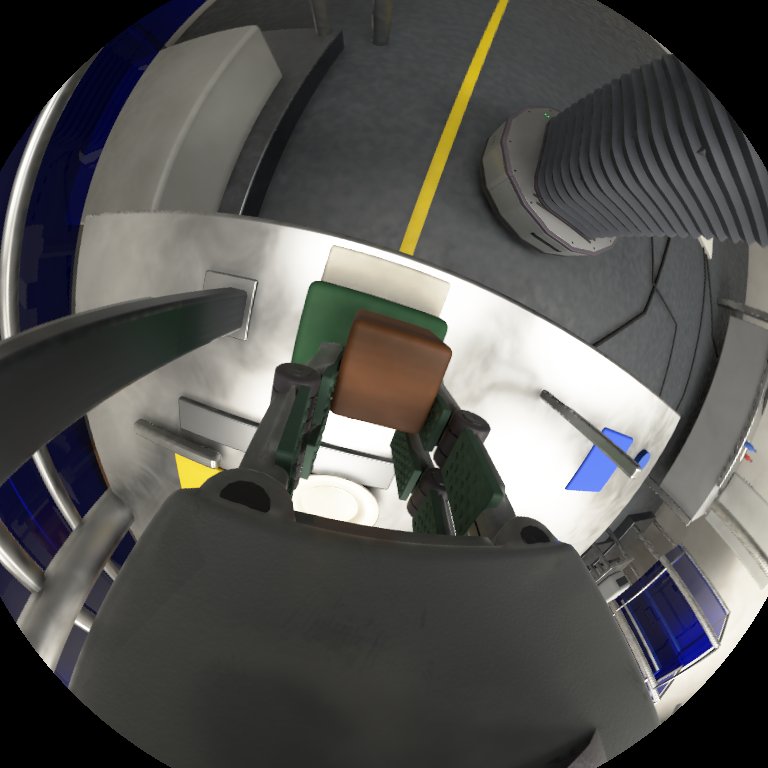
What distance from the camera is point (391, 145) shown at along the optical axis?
698 millimetres

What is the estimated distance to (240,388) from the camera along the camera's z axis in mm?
204

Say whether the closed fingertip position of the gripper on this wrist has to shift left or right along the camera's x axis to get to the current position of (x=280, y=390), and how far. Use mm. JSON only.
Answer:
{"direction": "left", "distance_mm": 26}

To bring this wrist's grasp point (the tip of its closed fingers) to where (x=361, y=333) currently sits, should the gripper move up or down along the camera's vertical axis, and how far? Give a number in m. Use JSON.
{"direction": "up", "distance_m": 0.033}

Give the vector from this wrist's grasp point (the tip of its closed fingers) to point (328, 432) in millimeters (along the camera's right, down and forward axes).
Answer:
(-41, 26, 95)

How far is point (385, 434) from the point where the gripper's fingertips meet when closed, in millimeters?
102

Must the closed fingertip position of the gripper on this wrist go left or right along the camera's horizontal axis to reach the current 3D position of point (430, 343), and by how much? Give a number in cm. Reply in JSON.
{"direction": "right", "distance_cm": 2.4}

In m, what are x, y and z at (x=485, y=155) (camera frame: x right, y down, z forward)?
(0.352, -0.792, 0.627)

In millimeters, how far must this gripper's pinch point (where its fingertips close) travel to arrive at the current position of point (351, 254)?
112

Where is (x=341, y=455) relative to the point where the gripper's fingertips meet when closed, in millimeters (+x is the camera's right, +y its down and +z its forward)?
(-30, 47, 95)

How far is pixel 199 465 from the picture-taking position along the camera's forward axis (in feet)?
0.743

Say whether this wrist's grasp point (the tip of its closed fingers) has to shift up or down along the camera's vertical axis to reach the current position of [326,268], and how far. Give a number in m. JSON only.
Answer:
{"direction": "up", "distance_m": 0.095}

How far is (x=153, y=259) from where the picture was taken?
153mm

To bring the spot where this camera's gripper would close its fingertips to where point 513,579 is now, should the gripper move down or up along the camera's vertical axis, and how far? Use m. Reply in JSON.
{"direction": "down", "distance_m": 0.016}

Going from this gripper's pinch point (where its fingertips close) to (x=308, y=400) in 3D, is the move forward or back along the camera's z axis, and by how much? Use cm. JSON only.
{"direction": "back", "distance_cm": 5.4}

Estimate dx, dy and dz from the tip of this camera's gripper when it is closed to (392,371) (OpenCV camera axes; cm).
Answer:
(1.0, -2.0, -3.0)

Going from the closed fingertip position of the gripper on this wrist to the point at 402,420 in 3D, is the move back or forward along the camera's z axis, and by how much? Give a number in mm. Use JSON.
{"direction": "back", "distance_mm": 21}

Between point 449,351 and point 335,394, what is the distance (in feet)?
0.153

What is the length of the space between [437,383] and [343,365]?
0.120ft

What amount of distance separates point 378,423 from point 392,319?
1.91 inches
